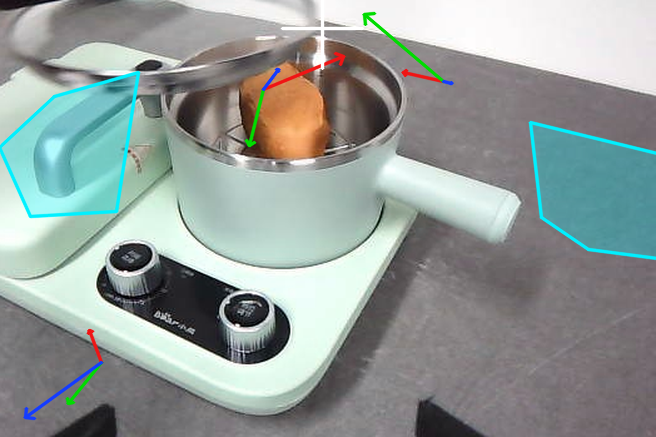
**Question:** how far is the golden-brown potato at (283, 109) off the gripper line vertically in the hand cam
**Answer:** It's 4.7 cm up.

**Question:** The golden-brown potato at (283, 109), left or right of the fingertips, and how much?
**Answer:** For the golden-brown potato at (283, 109): 1.1 cm right.

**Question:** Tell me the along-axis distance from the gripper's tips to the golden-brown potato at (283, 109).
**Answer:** 27.4 cm or so.

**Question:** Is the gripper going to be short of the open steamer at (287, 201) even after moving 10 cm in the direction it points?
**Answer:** Yes

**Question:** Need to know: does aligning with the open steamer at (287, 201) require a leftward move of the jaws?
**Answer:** No

